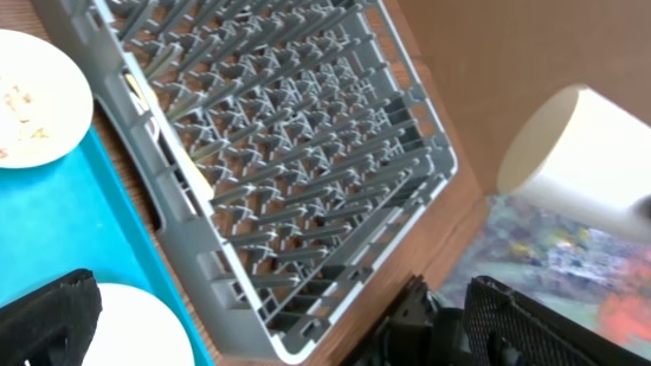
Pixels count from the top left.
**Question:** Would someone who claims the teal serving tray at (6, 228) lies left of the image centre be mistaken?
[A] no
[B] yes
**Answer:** A

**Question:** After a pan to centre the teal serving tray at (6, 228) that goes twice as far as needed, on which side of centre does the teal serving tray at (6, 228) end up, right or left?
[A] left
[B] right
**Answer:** B

